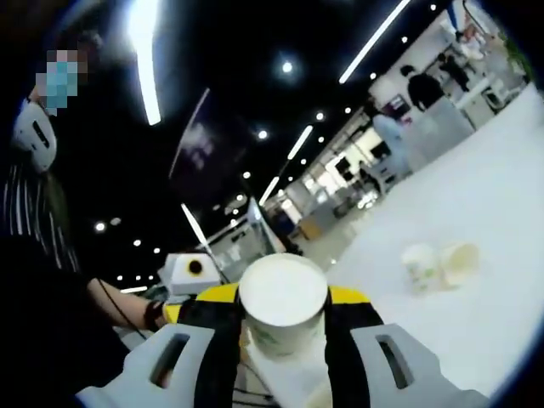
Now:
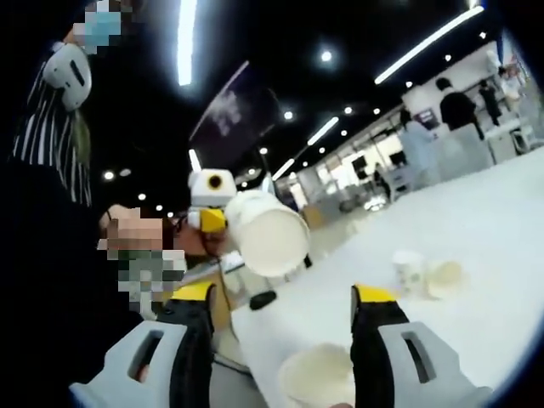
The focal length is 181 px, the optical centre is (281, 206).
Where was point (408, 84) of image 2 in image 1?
[372, 76]
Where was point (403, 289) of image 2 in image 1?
[417, 287]
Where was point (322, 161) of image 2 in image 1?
[306, 172]
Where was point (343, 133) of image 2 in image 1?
[320, 139]
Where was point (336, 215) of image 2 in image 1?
[332, 222]
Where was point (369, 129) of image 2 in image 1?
[344, 130]
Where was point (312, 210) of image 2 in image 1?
[308, 222]
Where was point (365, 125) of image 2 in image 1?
[339, 127]
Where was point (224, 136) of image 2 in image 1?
[201, 169]
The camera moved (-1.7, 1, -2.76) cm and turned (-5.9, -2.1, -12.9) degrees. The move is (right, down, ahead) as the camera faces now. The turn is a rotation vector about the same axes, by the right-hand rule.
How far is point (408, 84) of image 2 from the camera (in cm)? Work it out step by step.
In image 1: (372, 76)
Lens distortion: too large to triangulate
Estimated depth: about 289.8 cm
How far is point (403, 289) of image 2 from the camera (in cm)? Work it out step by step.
In image 1: (417, 287)
Lens distortion: too large to triangulate
Estimated depth: about 24.9 cm
